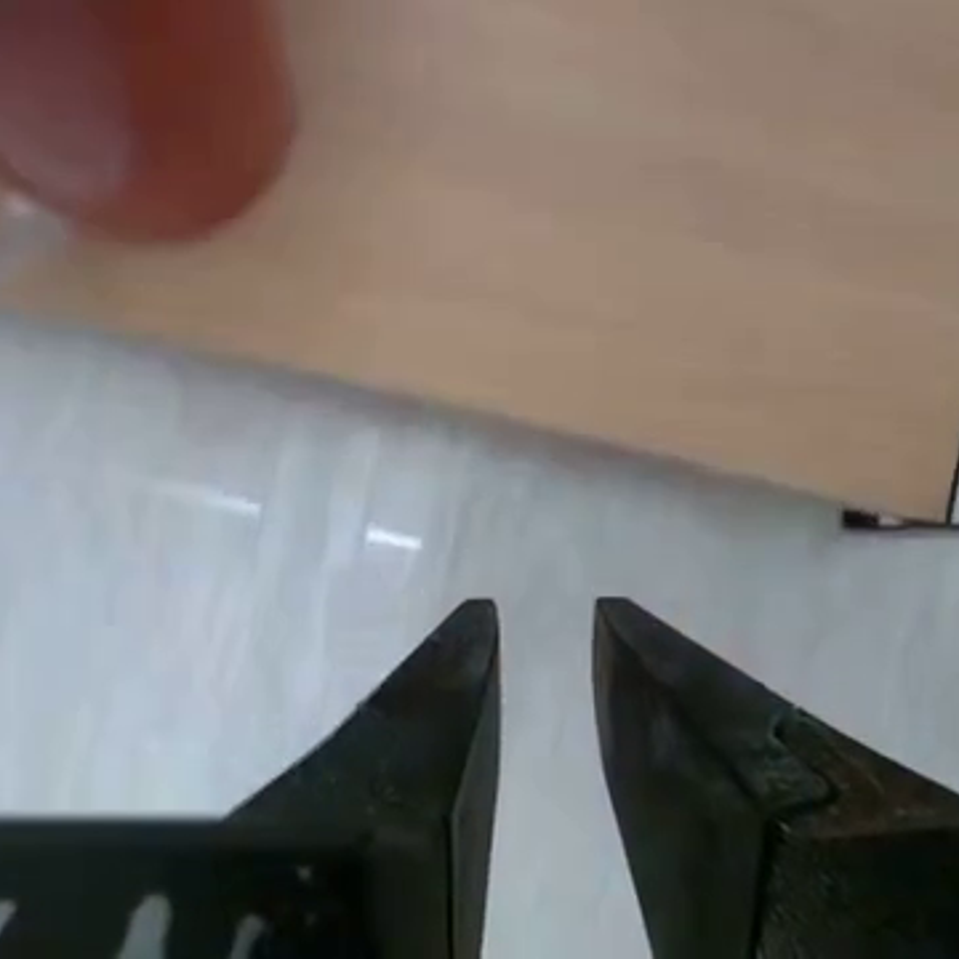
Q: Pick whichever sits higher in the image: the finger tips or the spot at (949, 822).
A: The finger tips.
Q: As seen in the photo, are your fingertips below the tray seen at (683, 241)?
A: Yes.
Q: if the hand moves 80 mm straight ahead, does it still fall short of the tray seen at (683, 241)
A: Yes.
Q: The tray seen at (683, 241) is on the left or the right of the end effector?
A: Right.
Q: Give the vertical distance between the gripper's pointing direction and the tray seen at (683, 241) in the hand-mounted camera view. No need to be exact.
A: 39 mm up.
